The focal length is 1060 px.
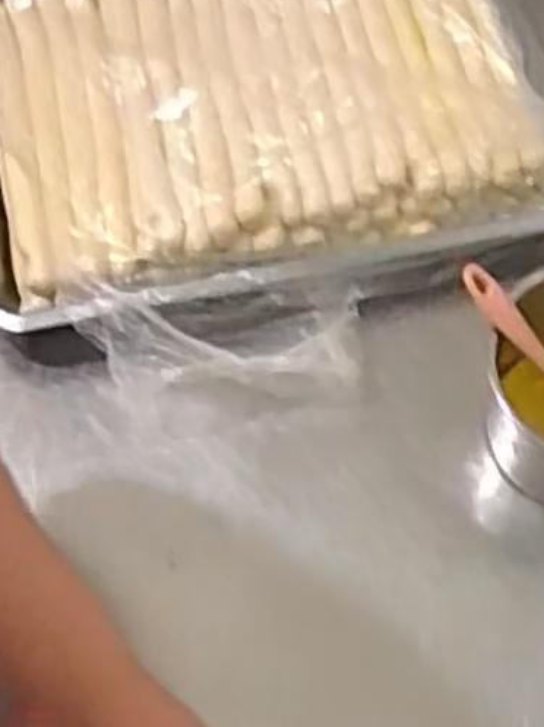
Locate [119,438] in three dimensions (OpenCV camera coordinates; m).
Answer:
(-0.101, 0.049, 0.723)

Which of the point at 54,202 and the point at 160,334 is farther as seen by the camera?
the point at 54,202

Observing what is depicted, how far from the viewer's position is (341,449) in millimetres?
707

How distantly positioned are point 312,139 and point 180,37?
0.471ft

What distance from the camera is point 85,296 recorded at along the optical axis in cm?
70.8

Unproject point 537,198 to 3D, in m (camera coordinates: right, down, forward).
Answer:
(0.190, -0.119, 0.745)

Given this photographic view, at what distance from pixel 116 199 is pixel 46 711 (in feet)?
1.235

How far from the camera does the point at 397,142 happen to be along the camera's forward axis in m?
0.731

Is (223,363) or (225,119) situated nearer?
(223,363)

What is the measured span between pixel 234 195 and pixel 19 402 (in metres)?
0.202

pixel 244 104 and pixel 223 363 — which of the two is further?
pixel 244 104

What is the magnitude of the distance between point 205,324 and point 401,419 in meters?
0.146

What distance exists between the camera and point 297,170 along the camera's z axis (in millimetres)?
734

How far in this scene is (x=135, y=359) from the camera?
2.240ft

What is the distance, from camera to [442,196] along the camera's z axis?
2.452ft

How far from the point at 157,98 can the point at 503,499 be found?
38.0 cm

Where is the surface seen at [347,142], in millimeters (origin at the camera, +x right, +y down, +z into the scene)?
(53, -155, 736)

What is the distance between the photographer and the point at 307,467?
0.707 metres

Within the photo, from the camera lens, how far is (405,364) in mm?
743

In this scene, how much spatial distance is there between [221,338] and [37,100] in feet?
0.810

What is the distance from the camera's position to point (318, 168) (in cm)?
73.5
